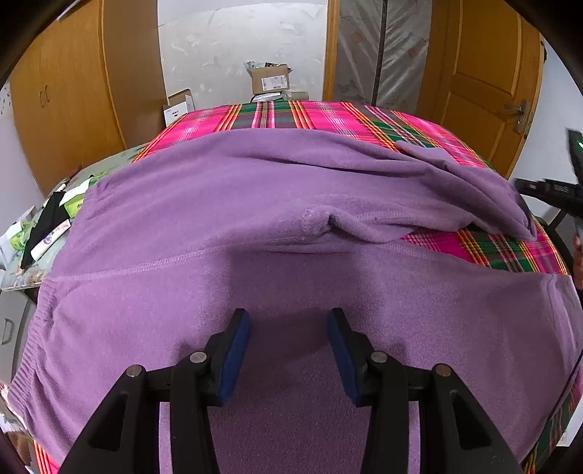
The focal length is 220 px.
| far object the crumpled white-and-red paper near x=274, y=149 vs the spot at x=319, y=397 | not in view |
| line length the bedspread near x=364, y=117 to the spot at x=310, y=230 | 0.429 m |
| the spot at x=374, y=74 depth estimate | 1.129 m |
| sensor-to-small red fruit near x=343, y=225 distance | not visible |
